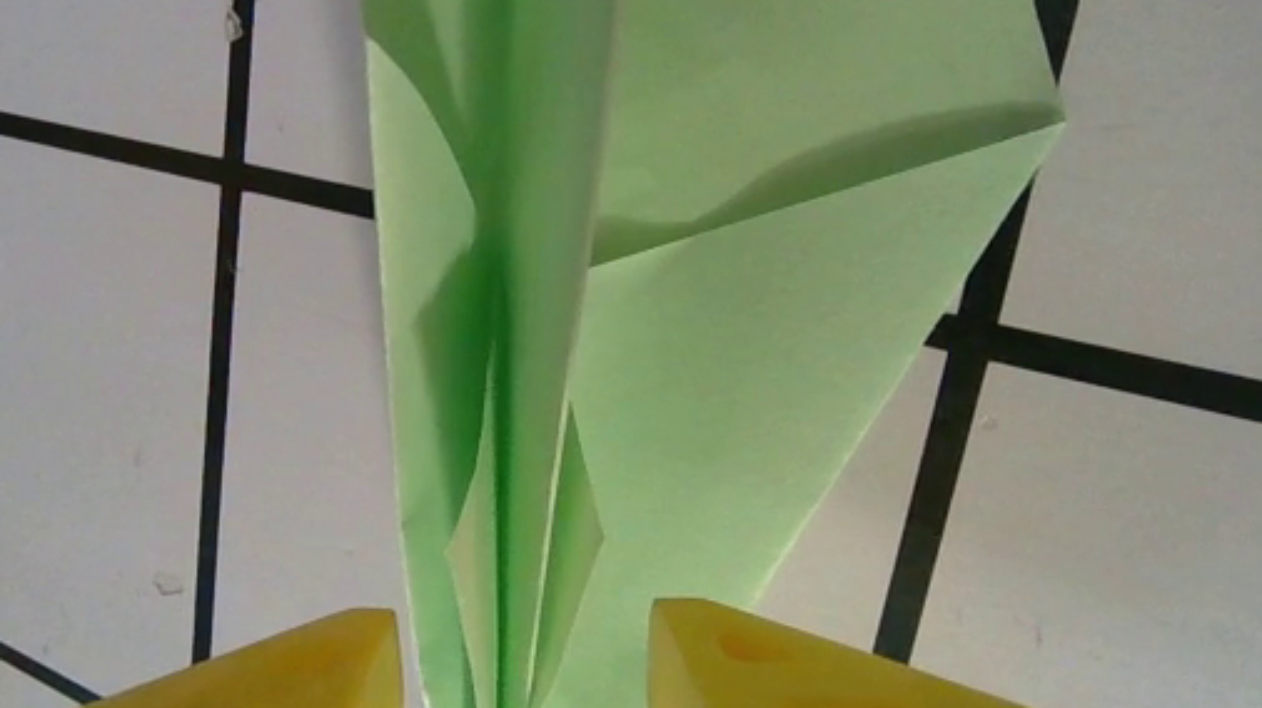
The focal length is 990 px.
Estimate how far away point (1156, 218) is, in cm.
9.3
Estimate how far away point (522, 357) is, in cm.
12.1
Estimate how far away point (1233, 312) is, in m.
0.092
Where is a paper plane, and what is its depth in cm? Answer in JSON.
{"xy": [746, 58], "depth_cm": 10.5}
